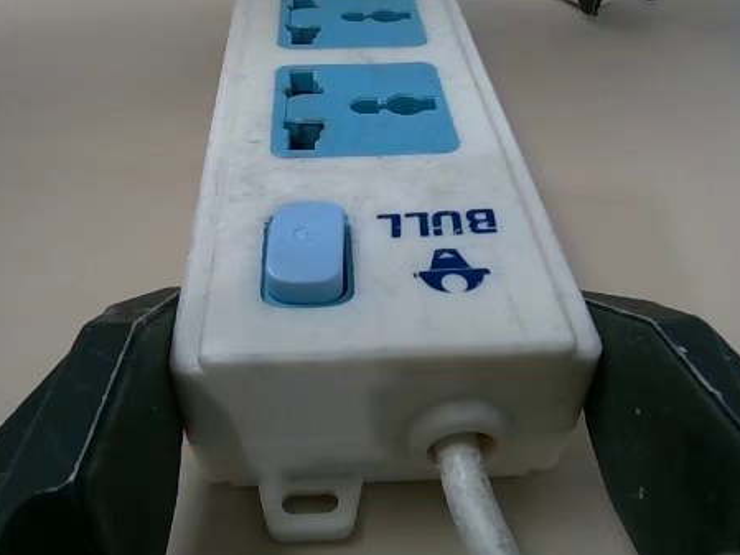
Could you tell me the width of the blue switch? About 1.1 cm, judging by the image.
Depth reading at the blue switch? Somewhere near 8.4 cm.
